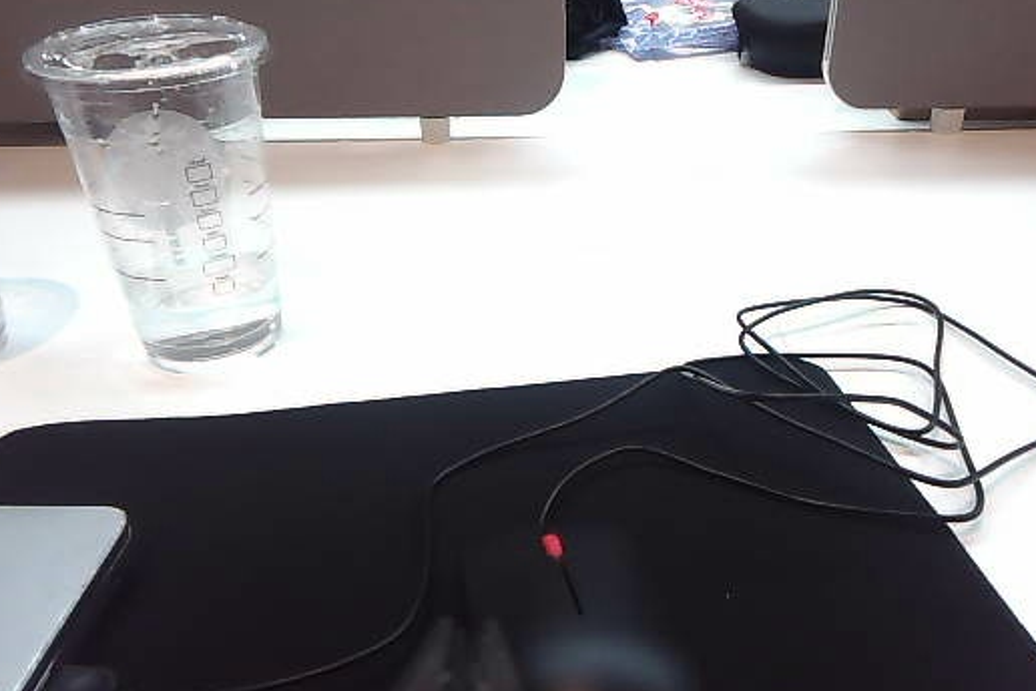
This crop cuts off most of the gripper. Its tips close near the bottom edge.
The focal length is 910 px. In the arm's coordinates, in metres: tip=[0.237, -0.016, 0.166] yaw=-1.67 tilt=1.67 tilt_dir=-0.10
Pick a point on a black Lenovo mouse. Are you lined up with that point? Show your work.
Black Lenovo mouse: at (599, 679)
Going straight down, the gripper lands: below the picture
Error right in the picture ≈ 0.017 m
Error up in the picture ≈ 0.105 m
Picture right, in the arm's axes = (cos(yaw), sin(yaw)) = (cos(-1.67), sin(-1.67)) = (-0.099, -0.995)
Picture up, in the arm's axes = (-sin(yaw), cos(yaw)) = (0.995, -0.099)
Move = error right × picture right + error up × picture up = 0.017 × (-0.099, -0.995) + 0.105 × (0.995, -0.099) = (0.103, -0.027) m
Goal = tip + move = (0.237, -0.016) + (0.103, -0.027) = (0.340, -0.043) m
Length of the move = √(0.103² + (-0.027)²) = 0.106 m
Lined up (within 0.02 m)? 0.106 ≥ 0.02, so no
